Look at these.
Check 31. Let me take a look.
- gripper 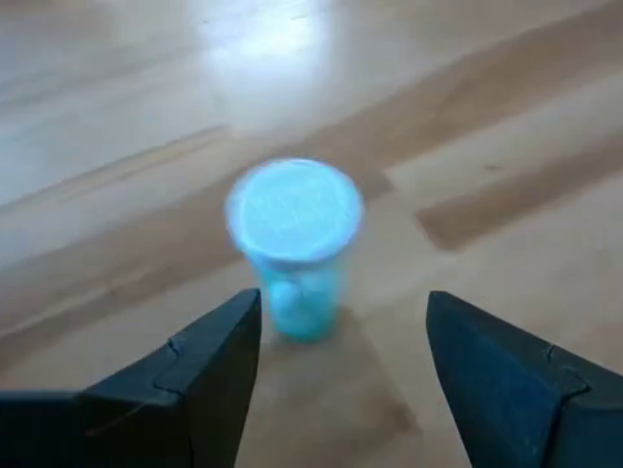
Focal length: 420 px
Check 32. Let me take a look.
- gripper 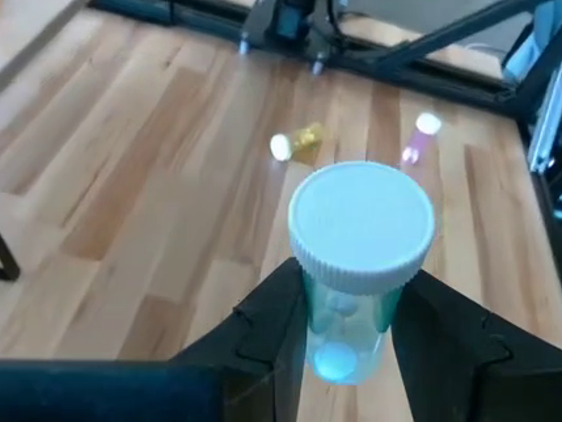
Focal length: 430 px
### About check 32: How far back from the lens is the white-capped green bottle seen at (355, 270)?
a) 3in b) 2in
a)

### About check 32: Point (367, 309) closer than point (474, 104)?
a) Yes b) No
a)

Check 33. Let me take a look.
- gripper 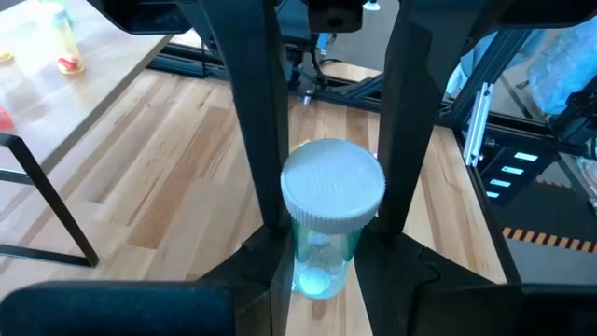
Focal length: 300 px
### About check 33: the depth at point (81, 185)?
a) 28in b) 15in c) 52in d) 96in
b)

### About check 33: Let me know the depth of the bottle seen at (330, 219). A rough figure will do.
3in

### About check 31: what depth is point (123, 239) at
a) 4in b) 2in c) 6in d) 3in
c)

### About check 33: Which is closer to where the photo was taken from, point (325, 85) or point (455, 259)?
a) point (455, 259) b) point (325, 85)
a)

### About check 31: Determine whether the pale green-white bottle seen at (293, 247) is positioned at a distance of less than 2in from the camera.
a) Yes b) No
b)

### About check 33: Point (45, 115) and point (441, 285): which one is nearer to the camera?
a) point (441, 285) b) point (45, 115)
a)

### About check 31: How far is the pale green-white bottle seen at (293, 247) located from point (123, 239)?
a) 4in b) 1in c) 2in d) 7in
a)

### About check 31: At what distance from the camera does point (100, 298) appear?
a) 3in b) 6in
b)

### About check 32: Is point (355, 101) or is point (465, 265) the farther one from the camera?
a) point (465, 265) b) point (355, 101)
b)

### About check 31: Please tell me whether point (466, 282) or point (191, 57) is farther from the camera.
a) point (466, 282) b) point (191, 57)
b)

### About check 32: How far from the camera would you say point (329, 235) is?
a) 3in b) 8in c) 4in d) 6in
a)

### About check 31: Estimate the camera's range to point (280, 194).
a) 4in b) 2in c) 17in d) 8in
a)

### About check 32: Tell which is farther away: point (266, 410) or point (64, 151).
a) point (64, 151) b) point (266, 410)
a)

